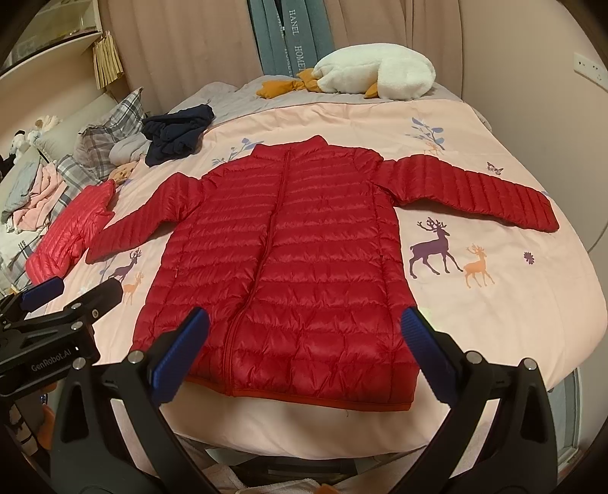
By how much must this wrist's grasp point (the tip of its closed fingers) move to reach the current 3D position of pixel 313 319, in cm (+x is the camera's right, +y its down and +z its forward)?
(0.8, 4.6, 10.8)

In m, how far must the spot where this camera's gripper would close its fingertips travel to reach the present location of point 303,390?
0.113

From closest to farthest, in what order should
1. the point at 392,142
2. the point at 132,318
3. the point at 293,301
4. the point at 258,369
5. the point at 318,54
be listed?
the point at 258,369 < the point at 293,301 < the point at 132,318 < the point at 392,142 < the point at 318,54

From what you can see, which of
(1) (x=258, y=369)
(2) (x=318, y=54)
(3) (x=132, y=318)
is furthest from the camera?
(2) (x=318, y=54)

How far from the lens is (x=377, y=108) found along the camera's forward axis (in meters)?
0.646

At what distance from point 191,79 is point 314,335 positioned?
5.371ft

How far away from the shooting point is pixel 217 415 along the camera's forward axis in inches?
7.76

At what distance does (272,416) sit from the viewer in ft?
0.641

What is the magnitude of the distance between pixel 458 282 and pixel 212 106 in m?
1.243

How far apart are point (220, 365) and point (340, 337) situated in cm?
12.1

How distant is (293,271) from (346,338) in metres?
0.111

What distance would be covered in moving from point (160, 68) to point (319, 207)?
159.4 cm

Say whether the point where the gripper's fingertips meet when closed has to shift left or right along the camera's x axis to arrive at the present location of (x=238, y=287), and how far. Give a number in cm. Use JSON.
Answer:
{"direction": "left", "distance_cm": 8.2}

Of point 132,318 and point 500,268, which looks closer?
point 500,268

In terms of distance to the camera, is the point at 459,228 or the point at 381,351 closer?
the point at 381,351

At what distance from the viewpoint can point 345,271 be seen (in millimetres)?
283

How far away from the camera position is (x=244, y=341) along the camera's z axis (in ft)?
0.673

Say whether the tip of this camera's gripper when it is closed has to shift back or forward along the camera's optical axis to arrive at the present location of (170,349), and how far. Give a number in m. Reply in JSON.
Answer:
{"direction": "back", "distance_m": 0.058}

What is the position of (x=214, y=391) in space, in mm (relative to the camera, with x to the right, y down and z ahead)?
(-106, 176, 218)

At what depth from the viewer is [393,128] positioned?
60.1 centimetres

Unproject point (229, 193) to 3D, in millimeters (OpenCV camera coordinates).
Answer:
(-154, -98, 454)

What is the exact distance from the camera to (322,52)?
1.026 meters

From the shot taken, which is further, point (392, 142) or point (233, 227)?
point (392, 142)

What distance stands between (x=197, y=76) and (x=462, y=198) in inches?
62.38

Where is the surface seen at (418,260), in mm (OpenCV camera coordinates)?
(159, 27, 300)

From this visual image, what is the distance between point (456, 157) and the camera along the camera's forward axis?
46.3cm

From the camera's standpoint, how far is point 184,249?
0.366 meters
